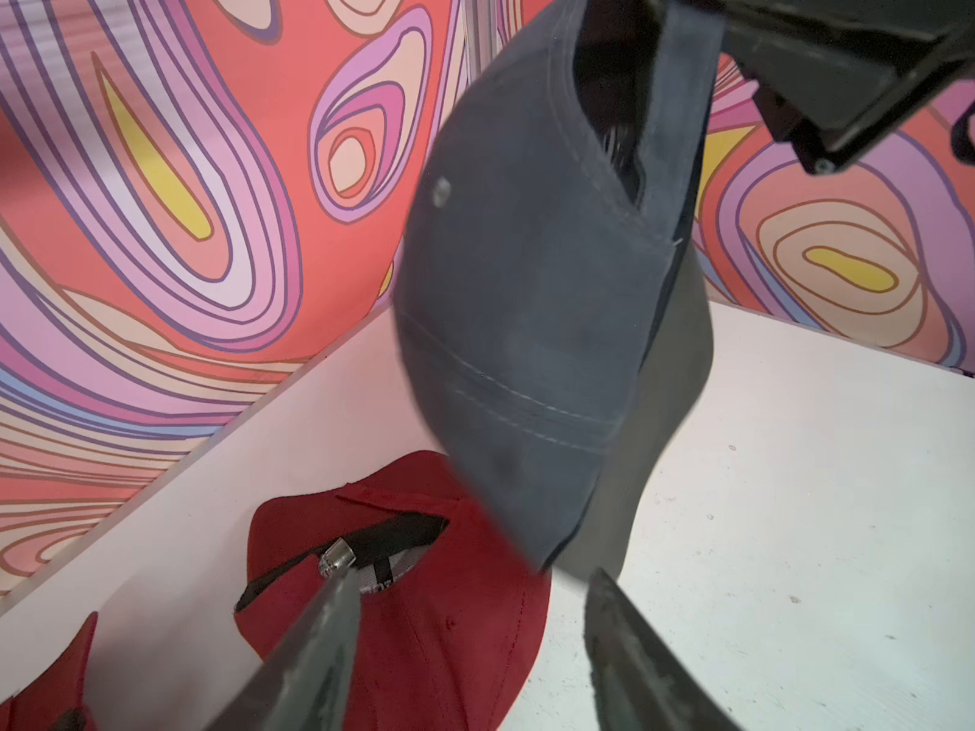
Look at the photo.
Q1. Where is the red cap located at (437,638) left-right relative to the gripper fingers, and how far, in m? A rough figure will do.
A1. That's 0.02 m to the left.

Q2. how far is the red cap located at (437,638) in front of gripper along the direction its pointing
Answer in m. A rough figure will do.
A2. Approx. 0.10 m.

